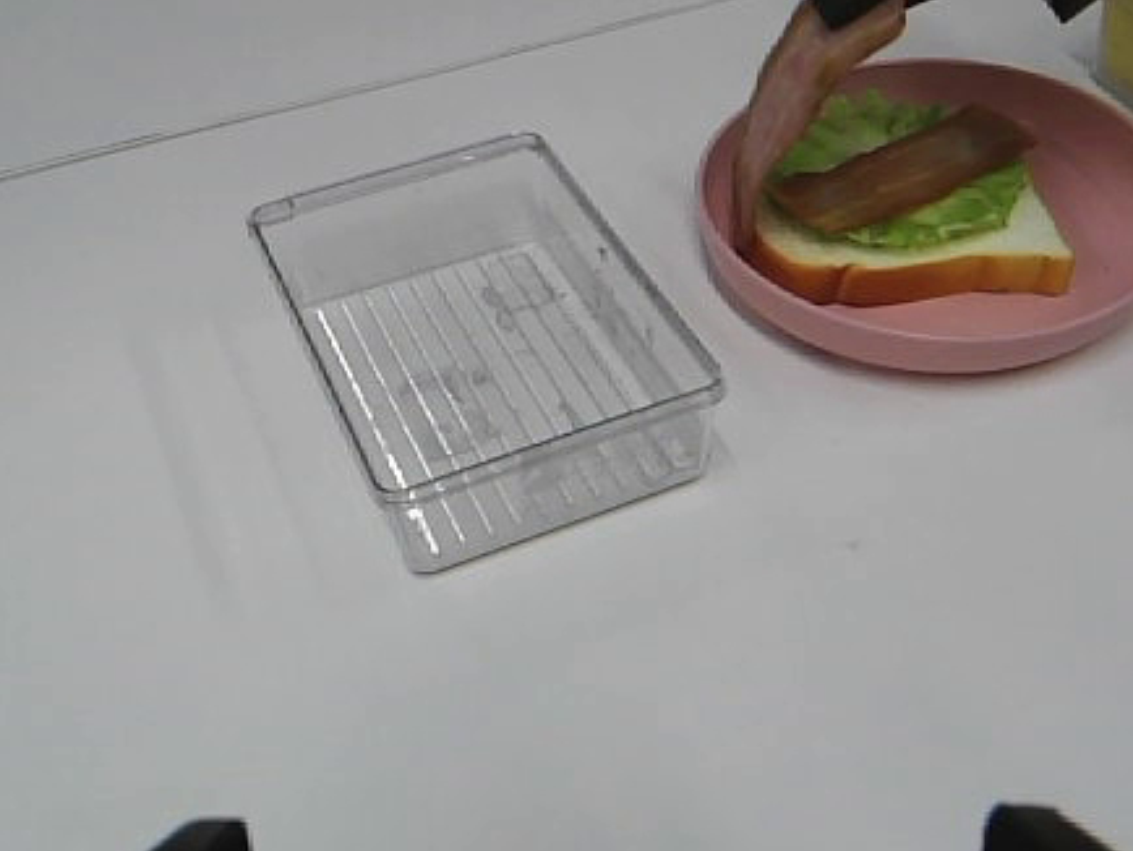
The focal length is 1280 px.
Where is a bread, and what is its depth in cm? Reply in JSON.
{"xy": [1019, 257], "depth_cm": 54.5}
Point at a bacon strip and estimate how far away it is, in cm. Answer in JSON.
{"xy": [915, 170], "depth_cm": 57.0}
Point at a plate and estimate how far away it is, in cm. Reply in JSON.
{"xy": [1105, 178], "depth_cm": 58.9}
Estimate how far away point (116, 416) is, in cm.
53.3
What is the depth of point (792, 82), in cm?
51.5
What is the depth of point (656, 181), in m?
0.631
